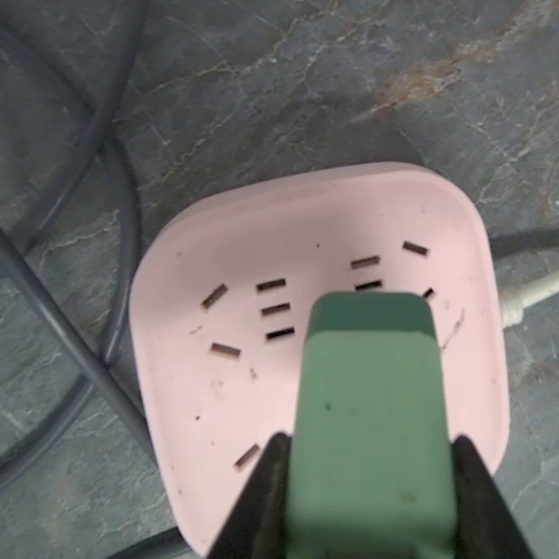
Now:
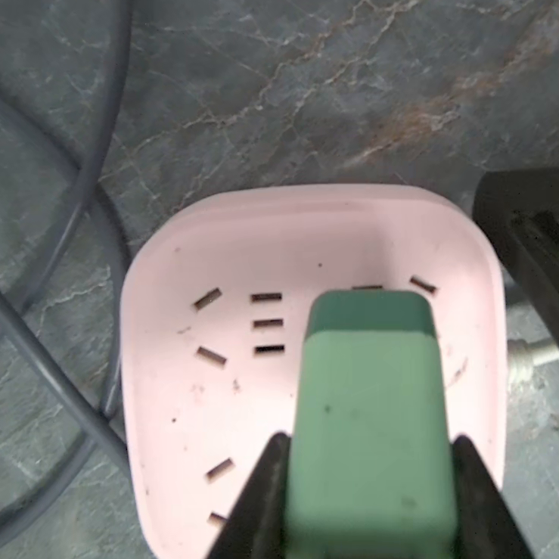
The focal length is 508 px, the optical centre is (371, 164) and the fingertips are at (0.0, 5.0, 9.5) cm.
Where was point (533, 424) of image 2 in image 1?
[516, 372]
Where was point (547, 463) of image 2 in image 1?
[527, 409]
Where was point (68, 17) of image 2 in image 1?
out of view
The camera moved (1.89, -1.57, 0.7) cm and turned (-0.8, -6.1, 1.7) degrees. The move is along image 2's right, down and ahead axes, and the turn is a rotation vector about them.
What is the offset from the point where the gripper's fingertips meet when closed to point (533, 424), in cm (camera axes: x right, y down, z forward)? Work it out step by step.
Match in image 1: (516, 372)
Lens distortion: small
Corrected for the turn = (516, 372) rotated by (0.8, 6.1, -1.7) degrees = (582, 366)
Shift in y = 366 - 424 = -58 px
Pixels from centre = 366 - 164 = 202 px
Depth = (focal length × move down - pixels from centre × move ahead) / shift = (508 × (-1.57) - 202 × 0.7) / (-58) = (-797.56 - 141.4) / (-58) = -938.96 / (-58) = 16.2 cm
Right of the camera ≈ 5.2 cm
Down from the camera ≈ 7.8 cm
Offset = (right, down, depth) - fingertips = (5.2, 7.8, 16.2) - (0.0, 5.0, 9.5) = (5.2, 2.8, 6.7) cm
Would the fingertips close on that exact spot? no
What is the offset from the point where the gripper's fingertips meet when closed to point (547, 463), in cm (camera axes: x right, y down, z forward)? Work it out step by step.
Match in image 1: (527, 409)
Lens distortion: small
Corrected for the turn = (527, 409) rotated by (0.8, 6.1, -1.7) degrees = (595, 404)
Shift in y = 404 - 463 = -59 px
Pixels from centre = 404 - 164 = 240 px
Depth = (focal length × move down - pixels from centre × move ahead) / shift = (508 × (-1.57) - 240 × 0.7) / (-59) = (-797.56 - 168) / (-59) = -965.56 / (-59) = 16.4 cm
Right of the camera ≈ 5.7 cm
Down from the camera ≈ 9.0 cm
Offset = (right, down, depth) - fingertips = (5.7, 9.0, 16.4) - (0.0, 5.0, 9.5) = (5.7, 4.0, 6.9) cm
Would the fingertips close on that exact spot? no
